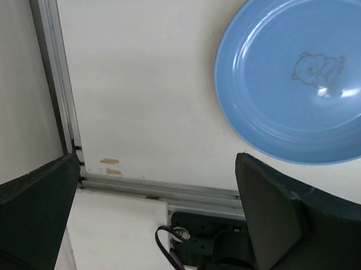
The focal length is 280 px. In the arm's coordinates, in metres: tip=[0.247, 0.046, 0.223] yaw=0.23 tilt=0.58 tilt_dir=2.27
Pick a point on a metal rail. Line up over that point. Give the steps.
Metal rail: at (56, 60)
Spot straight below the gripper: (210, 79)
Error right in the image ~ -0.227 m
Error up in the image ~ 0.014 m
Image right, in the arm's axes = (cos(yaw), sin(yaw)) = (cos(0.23), sin(0.23)) = (0.974, 0.228)
Image up, in the arm's axes = (-sin(yaw), cos(yaw)) = (-0.228, 0.974)
Move = error right * image right + error up * image up = -0.227 * (0.974, 0.228) + 0.014 * (-0.228, 0.974) = (-0.224, -0.038) m
New position = tip + move = (0.247, 0.046) + (-0.224, -0.038) = (0.023, 0.008) m
Length of the move = sqrt((-0.224)**2 + (-0.038)**2) = 0.227 m
Lined up to begin with (within 0.02 m)? 0.227 >= 0.02, so no
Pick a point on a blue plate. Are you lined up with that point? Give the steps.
Blue plate: at (308, 60)
Spot straight below the gripper: (210, 79)
Error right in the image ~ 0.102 m
Error up in the image ~ 0.028 m
Image right, in the arm's axes = (cos(yaw), sin(yaw)) = (cos(0.23), sin(0.23)) = (0.974, 0.228)
Image up, in the arm's axes = (-sin(yaw), cos(yaw)) = (-0.228, 0.974)
Move = error right * image right + error up * image up = 0.102 * (0.974, 0.228) + 0.028 * (-0.228, 0.974) = (0.093, 0.051) m
New position = tip + move = (0.247, 0.046) + (0.093, 0.051) = (0.340, 0.097) m
Length of the move = sqrt(0.093**2 + 0.051**2) = 0.106 m
Lined up (within 0.02 m)? 0.106 >= 0.02, so no
